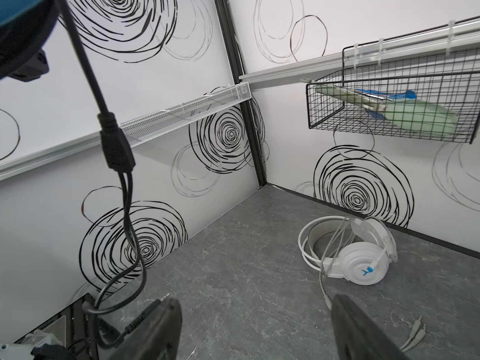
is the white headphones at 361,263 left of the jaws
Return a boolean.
false
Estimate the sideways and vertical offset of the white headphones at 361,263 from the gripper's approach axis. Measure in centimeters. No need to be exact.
22 right, 24 down
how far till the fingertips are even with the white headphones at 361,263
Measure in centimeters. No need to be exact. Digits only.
25
